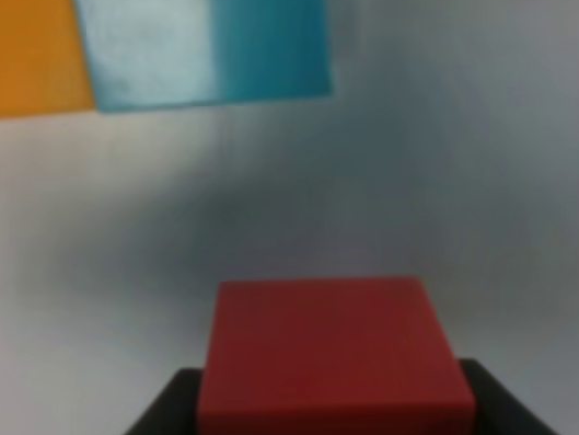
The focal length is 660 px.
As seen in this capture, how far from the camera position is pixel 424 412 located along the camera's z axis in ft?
0.36

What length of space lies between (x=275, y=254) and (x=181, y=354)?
36 mm

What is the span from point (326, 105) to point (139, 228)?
0.174 ft

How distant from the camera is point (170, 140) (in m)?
0.15

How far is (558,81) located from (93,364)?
12.8 cm

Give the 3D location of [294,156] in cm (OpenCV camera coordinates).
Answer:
(0.1, -1.4, 15.3)

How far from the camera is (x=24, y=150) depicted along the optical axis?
0.508 ft

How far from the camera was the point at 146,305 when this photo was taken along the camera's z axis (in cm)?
16.4

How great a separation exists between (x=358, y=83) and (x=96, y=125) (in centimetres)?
6.0

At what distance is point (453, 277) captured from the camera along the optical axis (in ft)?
0.51

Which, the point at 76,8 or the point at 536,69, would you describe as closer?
the point at 76,8

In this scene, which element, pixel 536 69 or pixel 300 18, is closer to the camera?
pixel 300 18

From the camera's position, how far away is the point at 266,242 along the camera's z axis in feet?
0.52

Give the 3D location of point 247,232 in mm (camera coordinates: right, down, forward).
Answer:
(-10, 4, 158)

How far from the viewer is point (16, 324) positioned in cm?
16.6

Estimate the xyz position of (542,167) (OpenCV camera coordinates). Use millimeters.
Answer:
(56, -11, 148)

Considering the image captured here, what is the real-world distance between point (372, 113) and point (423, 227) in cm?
2.8

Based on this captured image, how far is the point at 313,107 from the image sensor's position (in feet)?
0.49

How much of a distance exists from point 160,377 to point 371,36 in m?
0.10

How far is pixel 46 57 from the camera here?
118 mm

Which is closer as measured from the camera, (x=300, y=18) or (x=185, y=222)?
(x=300, y=18)
